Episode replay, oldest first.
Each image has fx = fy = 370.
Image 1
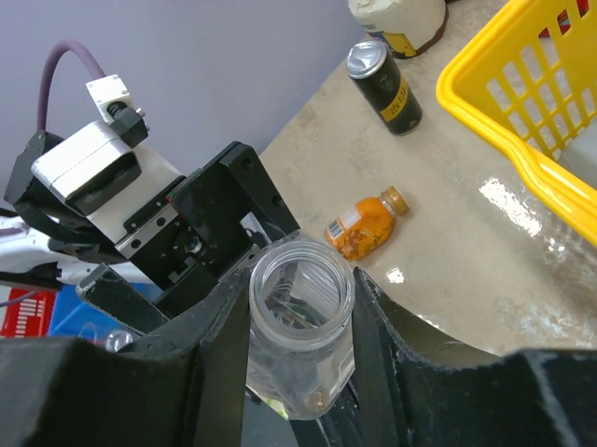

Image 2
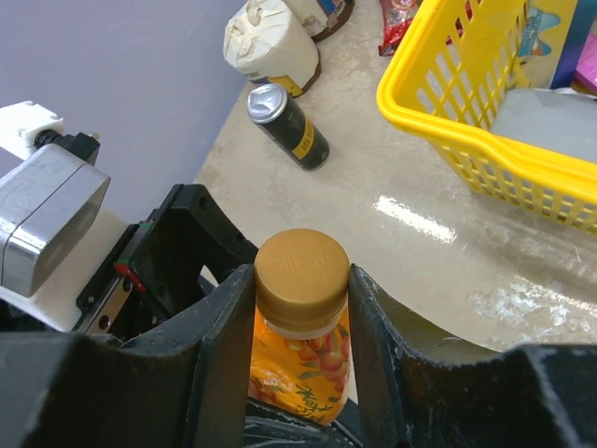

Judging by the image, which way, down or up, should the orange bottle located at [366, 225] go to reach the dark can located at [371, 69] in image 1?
up

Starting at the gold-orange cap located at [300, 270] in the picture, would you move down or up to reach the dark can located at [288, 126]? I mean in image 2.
up

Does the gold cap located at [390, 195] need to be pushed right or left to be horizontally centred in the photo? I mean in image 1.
left

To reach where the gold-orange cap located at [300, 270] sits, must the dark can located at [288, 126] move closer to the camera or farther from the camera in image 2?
closer

